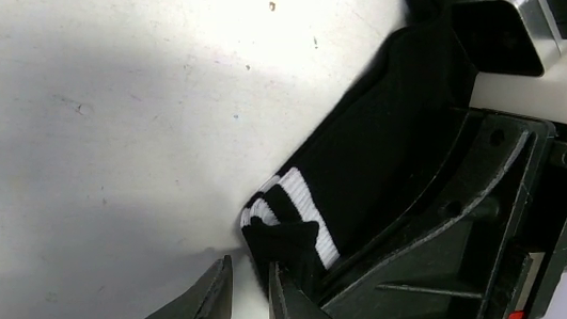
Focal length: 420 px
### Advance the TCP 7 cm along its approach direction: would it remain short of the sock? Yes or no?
No.

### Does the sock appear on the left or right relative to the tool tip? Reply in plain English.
I'd say right.

